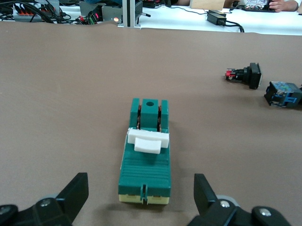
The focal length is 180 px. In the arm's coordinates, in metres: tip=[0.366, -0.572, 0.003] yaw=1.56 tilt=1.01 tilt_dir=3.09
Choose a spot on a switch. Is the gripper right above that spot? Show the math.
Switch: pixel (146, 165)
Spot straight below the gripper: (141, 184)
Error right in the picture ≈ 0.004 m
Error up in the picture ≈ 0.006 m
Picture right, in the arm's axes = (cos(yaw), sin(yaw)) = (cos(1.56), sin(1.56)) = (0.011, 1.000)
Picture up, in the arm's axes = (-sin(yaw), cos(yaw)) = (-1.000, 0.011)
Move = error right × picture right + error up × picture up = 0.004 × (0.011, 1.000) + 0.006 × (-1.000, 0.011) = (-0.006, 0.004) m
Goal = tip + move = (0.366, -0.572) + (-0.006, 0.004) = (0.360, -0.568) m
Length of the move = √((-0.006)² + 0.004²) = 0.007 m
Lined up (within 0.02 m)? 0.007 < 0.02, so yes
